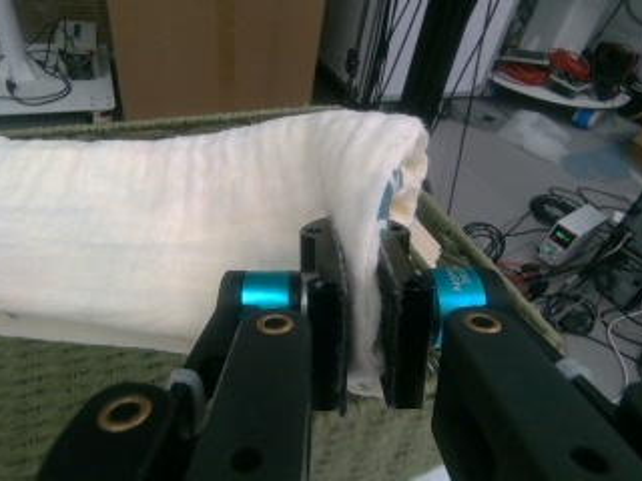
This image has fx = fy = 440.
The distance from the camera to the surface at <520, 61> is 2.39 meters.
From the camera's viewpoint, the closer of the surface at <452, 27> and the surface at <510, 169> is the surface at <452, 27>.
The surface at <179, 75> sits 1.59 meters from the camera.
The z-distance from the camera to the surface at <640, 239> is 1.26 meters.
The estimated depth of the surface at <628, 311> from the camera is 1.35 meters.
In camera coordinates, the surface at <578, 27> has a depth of 2.49 meters.
